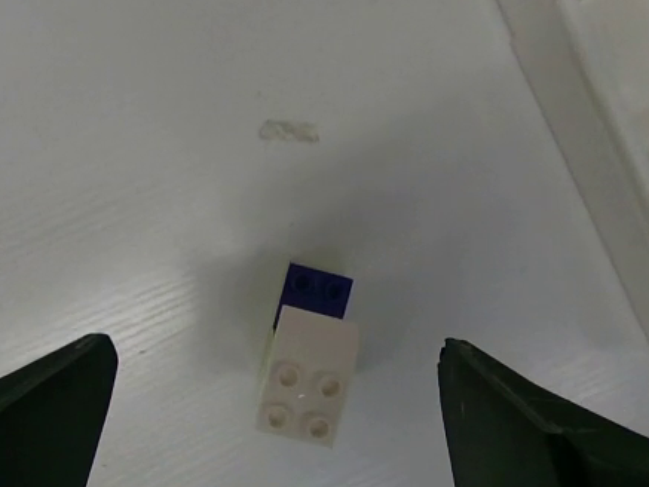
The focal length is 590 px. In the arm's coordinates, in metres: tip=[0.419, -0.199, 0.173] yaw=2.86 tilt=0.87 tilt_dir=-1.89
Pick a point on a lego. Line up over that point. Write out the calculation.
Lego: pixel (312, 358)
Spot straight below the gripper: (265, 315)
Offset right in the picture ≈ 0.018 m
Offset up in the picture ≈ -0.011 m
Picture right, in the arm's axes = (cos(yaw), sin(yaw)) = (cos(2.86), sin(2.86)) = (-0.961, 0.278)
Picture up, in the arm's axes = (-sin(yaw), cos(yaw)) = (-0.278, -0.961)
Move = offset right × picture right + offset up × picture up = 0.018 × (-0.961, 0.278) + (-0.011) × (-0.278, -0.961) = (-0.014, 0.016) m
Goal = tip + move = (0.419, -0.199) + (-0.014, 0.016) = (0.405, -0.183) m
Length of the move = √((-0.014)² + 0.016²) = 0.021 m
Lined up to begin with (within 0.02 m)? 0.021 ≥ 0.02, so no
